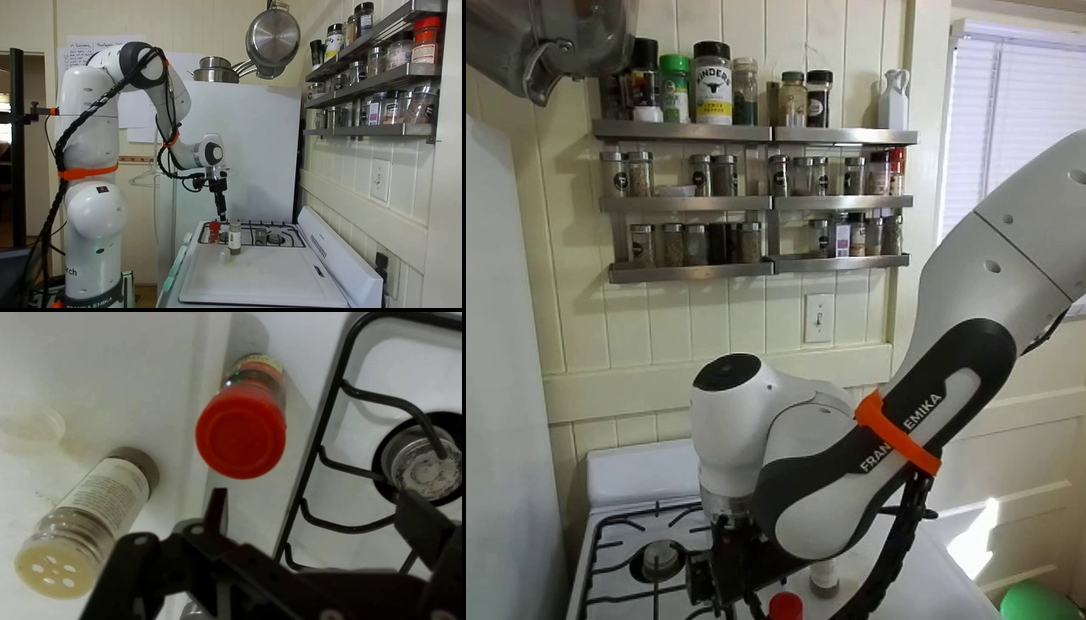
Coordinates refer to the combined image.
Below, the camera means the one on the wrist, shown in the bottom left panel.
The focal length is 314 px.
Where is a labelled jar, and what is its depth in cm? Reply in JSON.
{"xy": [104, 500], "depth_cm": 18.4}
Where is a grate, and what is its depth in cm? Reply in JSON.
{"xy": [350, 528], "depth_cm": 27.9}
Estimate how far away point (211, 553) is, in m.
0.099
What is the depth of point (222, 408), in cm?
14.6
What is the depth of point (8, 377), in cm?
22.4
